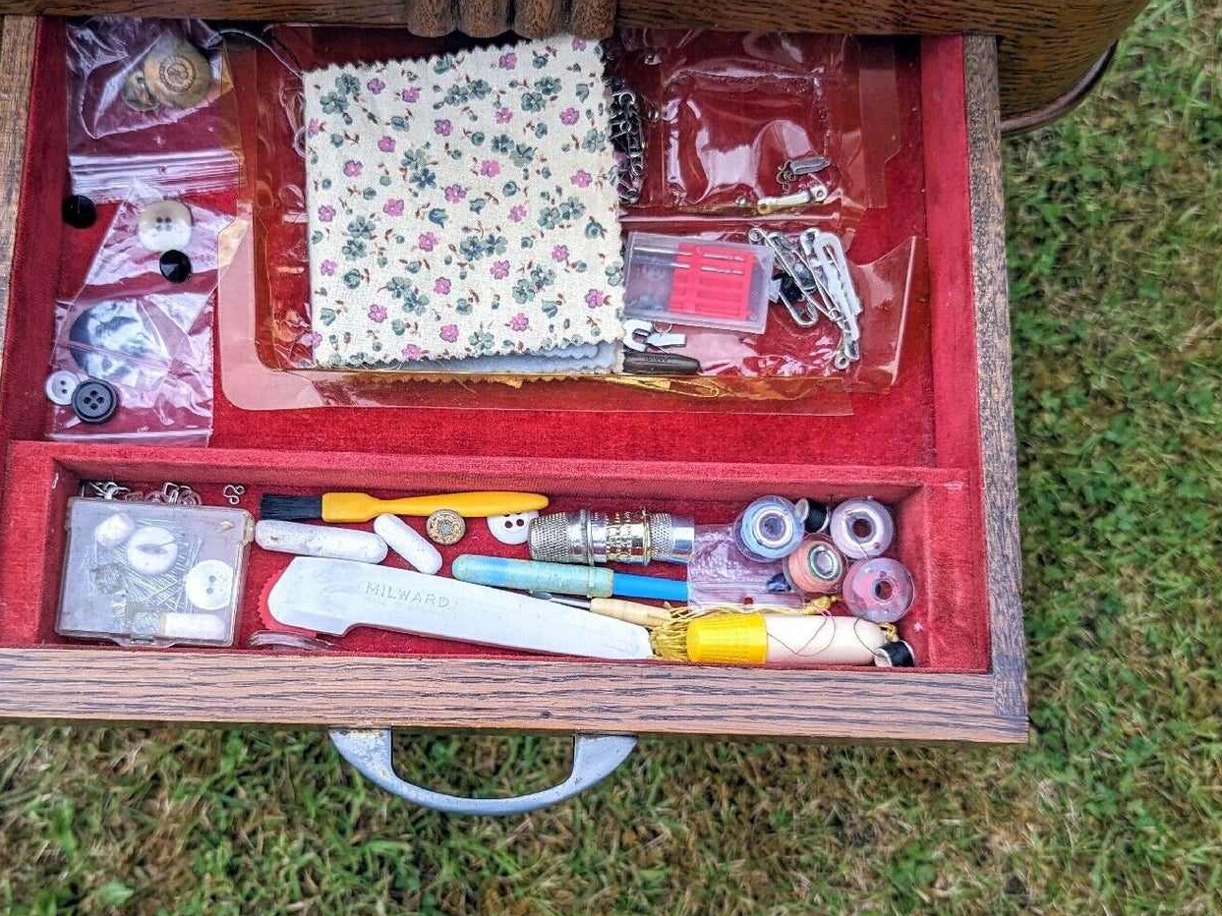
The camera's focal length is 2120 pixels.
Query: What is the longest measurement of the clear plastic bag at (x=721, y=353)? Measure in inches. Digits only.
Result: 9.5
